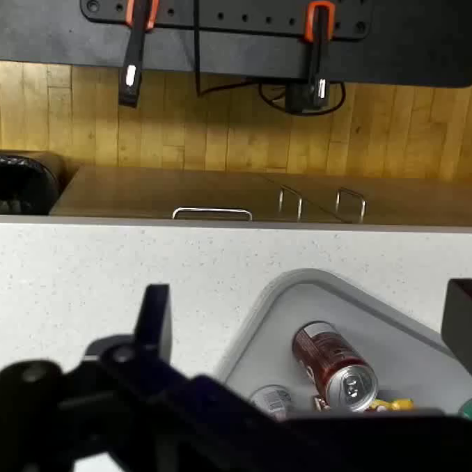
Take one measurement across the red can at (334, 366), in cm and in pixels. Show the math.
Physical span ≈ 5.2 cm
Edge pixels: (315, 384), (354, 349)
Span in the image = √((354 - 315)² + (384 - 349)²) = 52 px
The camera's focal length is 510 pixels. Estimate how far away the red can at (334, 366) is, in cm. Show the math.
Depth = focal length × physical span / span in the image = 510 × 5.2 / 52 = 51.0 cm
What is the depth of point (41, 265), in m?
0.518
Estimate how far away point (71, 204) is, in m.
0.849
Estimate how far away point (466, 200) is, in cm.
121.6
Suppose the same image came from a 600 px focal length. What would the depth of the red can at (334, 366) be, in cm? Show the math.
Depth = focal length × physical span / span in the image = 600 × 5.2 / 52 = 60.0 cm
